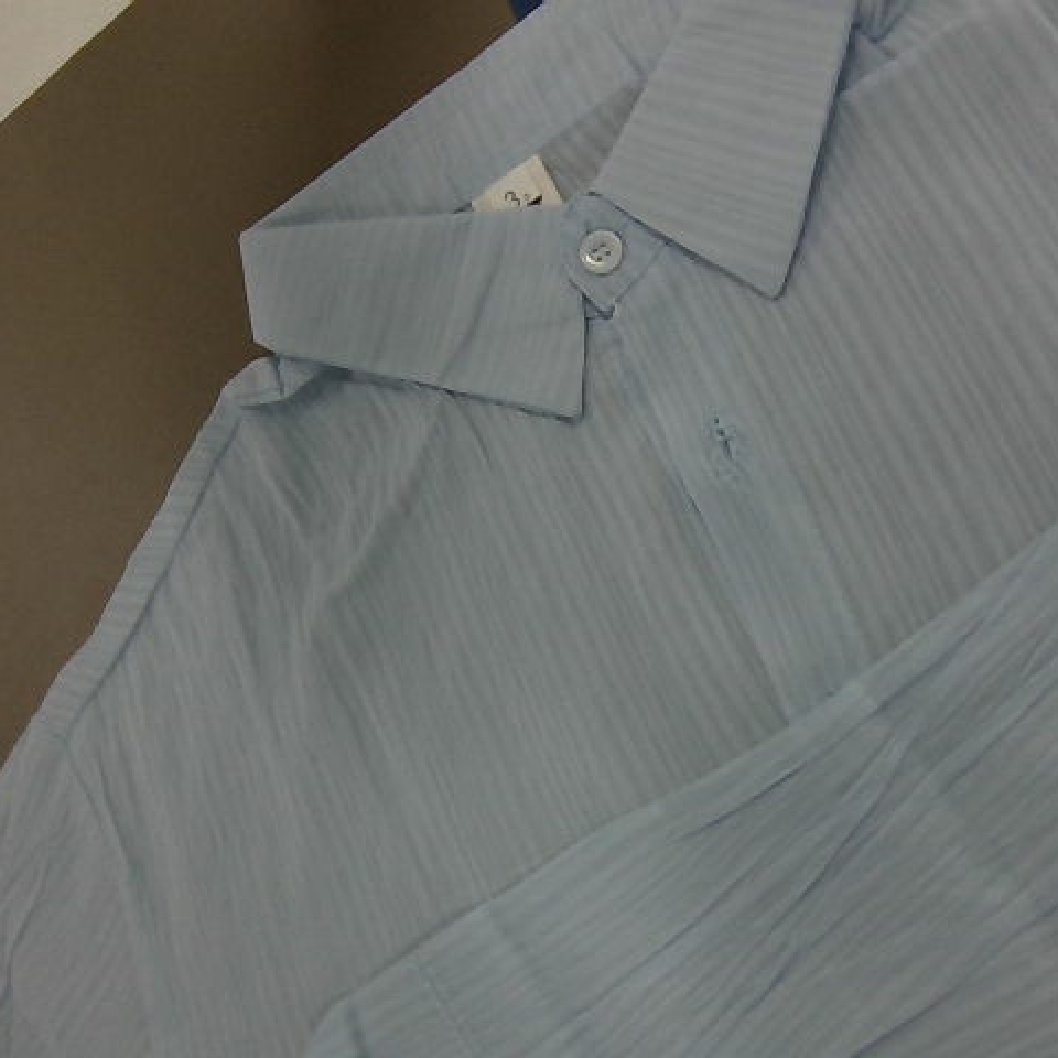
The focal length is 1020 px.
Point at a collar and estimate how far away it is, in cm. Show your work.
Position in the image: (371, 281)
Endpoints: (312, 360), (846, 38)
Apparent span = sqrt((846 - 312)^2 + (360 - 38)^2) = 624 px
Actual span ≈ 18.3 cm
Depth = focal length * actual span / apparent span = 1020 * 18.3 / 624 = 29.9 cm
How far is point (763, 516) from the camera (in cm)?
26.6
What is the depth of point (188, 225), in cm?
35.6
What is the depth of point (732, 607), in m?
0.269
